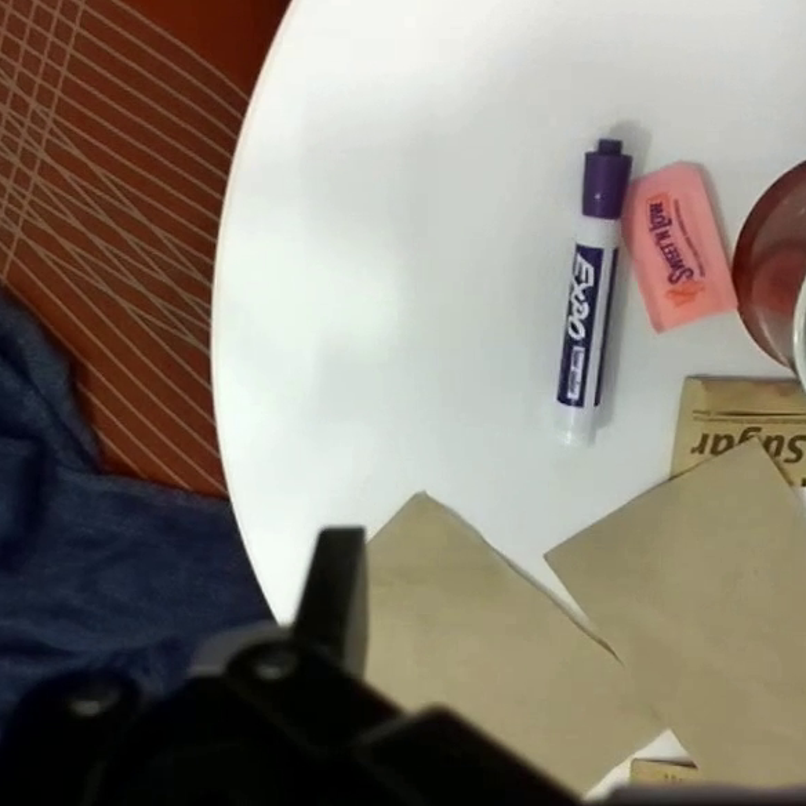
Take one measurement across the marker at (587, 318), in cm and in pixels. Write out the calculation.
Real size ~ 12.7 cm
Endpoints: (571, 445), (611, 140)
Apparent size = sqrt((611 - 571)**2 + (445 - 140)**2) = 308 px
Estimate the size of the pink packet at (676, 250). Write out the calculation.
Real size ~ 6.1 cm
Endpoints: (652, 173), (697, 318)
Apparent size = sqrt((697 - 652)**2 + (318 - 173)**2) = 152 px
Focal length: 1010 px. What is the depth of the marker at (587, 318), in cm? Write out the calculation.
Distance = focal length * real size / apparent size = 1010 * 12.7 / 308 = 41.6 cm
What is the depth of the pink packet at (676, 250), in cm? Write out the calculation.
Distance = focal length * real size / apparent size = 1010 * 6.1 / 152 = 40.5 cm
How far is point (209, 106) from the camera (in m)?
0.646
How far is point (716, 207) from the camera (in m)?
0.400
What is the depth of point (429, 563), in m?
0.465
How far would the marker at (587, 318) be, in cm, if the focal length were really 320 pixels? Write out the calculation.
Distance = focal length * real size / apparent size = 320 * 12.7 / 308 = 13.2 cm
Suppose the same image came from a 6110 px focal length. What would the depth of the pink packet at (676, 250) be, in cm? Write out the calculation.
Distance = focal length * real size / apparent size = 6110 * 6.1 / 152 = 245.2 cm
